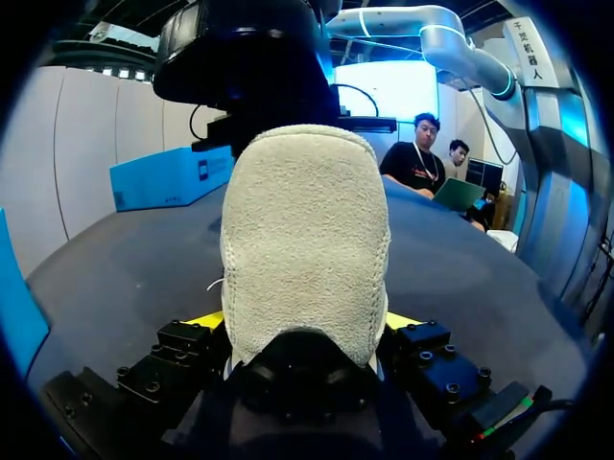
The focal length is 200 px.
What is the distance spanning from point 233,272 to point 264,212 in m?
0.027

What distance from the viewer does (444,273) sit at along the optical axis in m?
0.187

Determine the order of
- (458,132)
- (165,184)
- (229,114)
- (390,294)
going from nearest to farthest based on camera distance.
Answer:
(229,114), (390,294), (165,184), (458,132)

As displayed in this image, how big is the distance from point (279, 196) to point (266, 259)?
0.078ft

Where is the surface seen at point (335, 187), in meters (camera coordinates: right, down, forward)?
(0.011, -0.018, 0.074)

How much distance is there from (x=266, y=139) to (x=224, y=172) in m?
0.653

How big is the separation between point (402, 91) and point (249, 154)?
1988mm

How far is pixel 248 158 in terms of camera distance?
2.96 inches

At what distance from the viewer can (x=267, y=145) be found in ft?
0.244

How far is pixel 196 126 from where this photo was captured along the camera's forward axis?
6.825ft

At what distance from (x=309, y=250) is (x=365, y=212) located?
0.084 ft

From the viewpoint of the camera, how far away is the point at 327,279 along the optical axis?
0.242ft

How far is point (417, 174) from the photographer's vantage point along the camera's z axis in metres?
1.224

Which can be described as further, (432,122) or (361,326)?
(432,122)

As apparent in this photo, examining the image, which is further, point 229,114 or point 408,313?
point 408,313

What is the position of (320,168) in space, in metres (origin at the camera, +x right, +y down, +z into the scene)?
(0.006, -0.025, 0.073)

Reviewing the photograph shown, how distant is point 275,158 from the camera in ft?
0.242

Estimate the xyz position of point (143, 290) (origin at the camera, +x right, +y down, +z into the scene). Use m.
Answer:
(-0.166, 0.058, 0.154)

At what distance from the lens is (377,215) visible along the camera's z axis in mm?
76

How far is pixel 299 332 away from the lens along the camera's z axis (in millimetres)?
69

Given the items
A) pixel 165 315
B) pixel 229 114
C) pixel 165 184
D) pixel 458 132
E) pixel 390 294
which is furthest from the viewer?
pixel 458 132

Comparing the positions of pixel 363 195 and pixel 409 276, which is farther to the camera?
pixel 409 276

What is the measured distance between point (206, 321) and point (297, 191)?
83 millimetres
